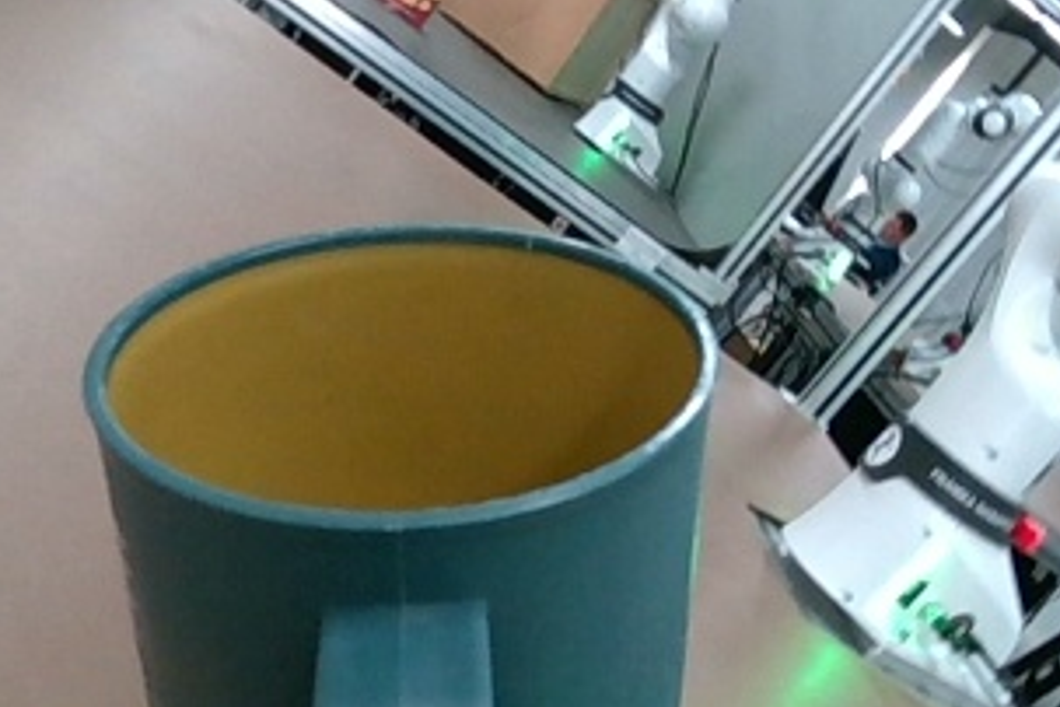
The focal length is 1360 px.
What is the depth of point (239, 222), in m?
0.907
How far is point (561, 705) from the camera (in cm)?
15.1
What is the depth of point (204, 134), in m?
1.043
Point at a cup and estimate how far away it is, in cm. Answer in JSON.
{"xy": [400, 453], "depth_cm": 21.1}
